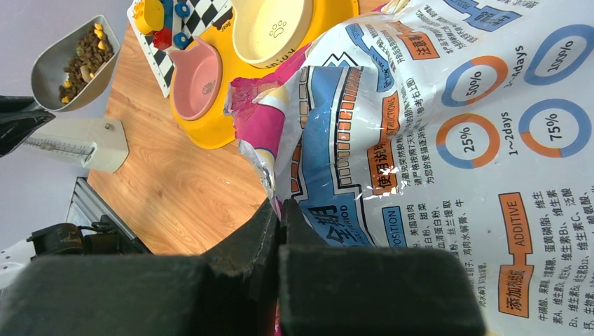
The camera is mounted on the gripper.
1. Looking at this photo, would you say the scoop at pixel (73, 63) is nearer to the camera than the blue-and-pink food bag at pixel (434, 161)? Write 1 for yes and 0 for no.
0
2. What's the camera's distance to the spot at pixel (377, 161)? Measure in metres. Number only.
0.145
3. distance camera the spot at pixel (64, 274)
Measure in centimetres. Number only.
3.3
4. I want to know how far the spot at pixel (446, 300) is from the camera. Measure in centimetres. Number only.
3.0
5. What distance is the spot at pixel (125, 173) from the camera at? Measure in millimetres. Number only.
694
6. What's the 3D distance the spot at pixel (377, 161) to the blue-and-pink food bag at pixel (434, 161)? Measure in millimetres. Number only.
26
